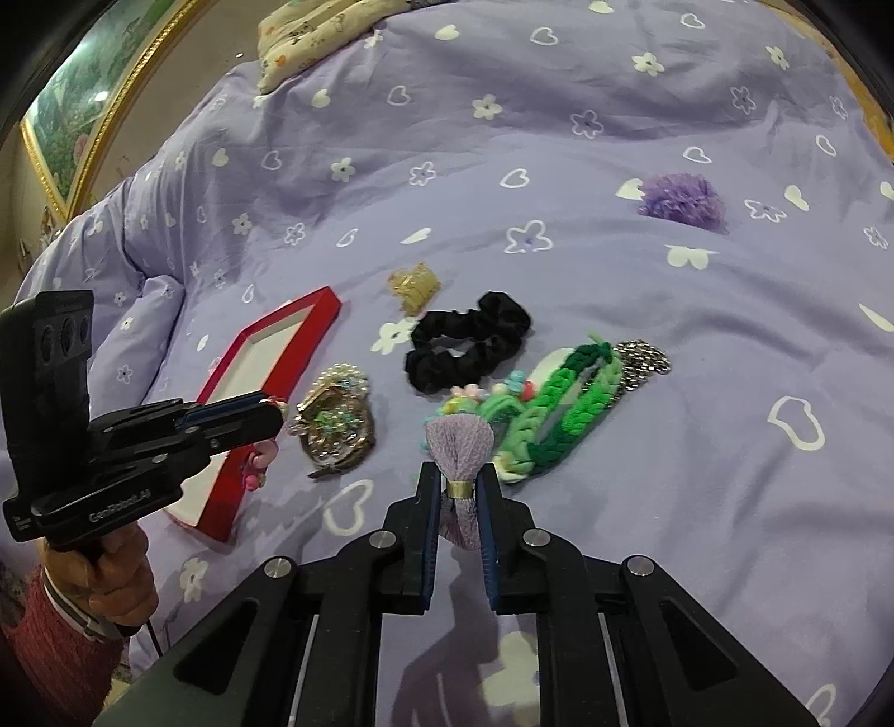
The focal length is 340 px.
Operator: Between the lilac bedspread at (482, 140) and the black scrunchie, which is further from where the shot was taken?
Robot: The lilac bedspread.
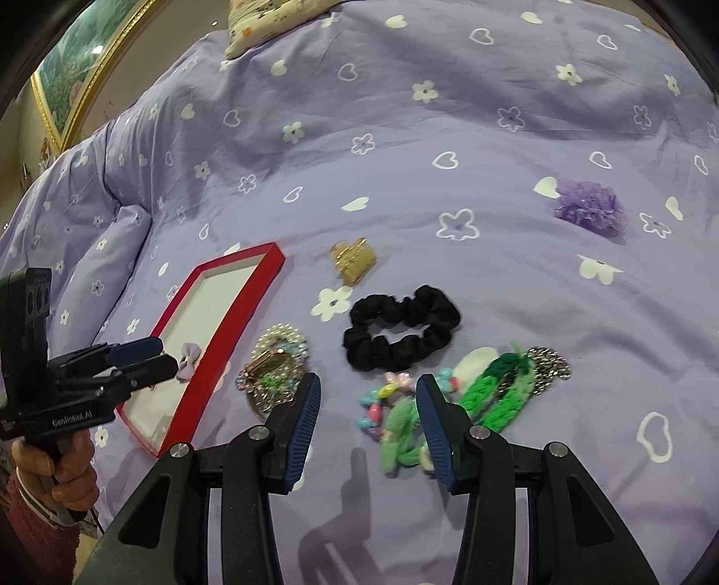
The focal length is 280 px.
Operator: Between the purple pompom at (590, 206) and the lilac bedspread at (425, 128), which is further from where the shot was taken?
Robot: The lilac bedspread.
